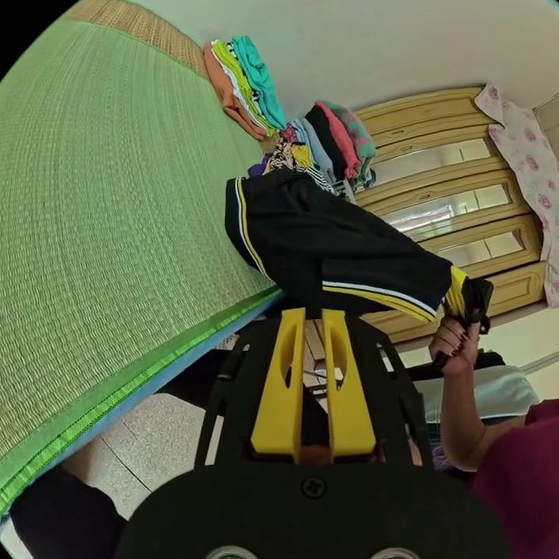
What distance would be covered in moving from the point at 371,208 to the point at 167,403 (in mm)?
1571

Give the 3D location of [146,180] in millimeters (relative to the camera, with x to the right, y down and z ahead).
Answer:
(-197, -151, 288)

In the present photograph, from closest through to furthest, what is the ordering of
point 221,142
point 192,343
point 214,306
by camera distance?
point 192,343, point 214,306, point 221,142

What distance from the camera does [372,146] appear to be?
0.987 meters

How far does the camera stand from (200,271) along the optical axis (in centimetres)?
32.9

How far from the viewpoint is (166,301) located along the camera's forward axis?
0.849 ft

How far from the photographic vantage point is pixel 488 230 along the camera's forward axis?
1.094 meters

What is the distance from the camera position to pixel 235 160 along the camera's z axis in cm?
56.2

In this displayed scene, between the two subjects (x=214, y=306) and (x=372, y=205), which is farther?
(x=372, y=205)

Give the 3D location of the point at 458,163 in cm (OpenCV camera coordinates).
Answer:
(114.8, -86.1, 110.3)

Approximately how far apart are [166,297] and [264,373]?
0.740 ft

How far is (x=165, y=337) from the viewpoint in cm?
23.7

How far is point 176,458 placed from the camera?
595 millimetres

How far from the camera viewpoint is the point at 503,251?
107.8cm

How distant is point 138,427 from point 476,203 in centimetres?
216.2

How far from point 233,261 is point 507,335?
180.5 centimetres

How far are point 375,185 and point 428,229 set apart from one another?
46.7cm

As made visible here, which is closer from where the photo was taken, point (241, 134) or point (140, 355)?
point (140, 355)

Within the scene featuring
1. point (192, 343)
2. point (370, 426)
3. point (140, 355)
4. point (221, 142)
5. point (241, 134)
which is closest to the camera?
point (370, 426)

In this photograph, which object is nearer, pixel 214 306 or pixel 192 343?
pixel 192 343

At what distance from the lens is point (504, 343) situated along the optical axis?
0.963 meters

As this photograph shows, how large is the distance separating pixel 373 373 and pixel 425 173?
1661 mm

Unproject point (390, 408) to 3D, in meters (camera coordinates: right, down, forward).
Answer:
(0.037, 0.043, 0.060)
